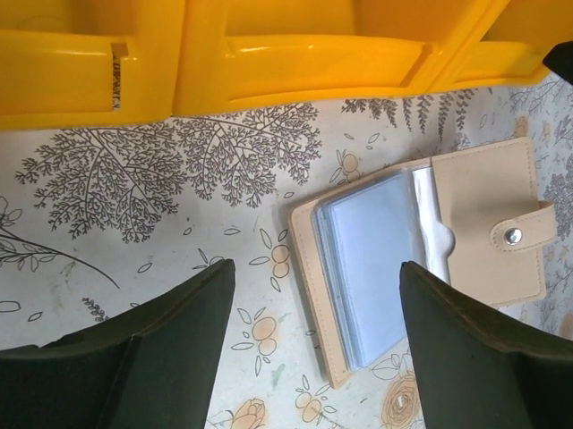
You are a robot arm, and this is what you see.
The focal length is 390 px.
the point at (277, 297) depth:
18.7 centimetres
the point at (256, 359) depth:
18.5 centimetres
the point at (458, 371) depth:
8.4 centimetres
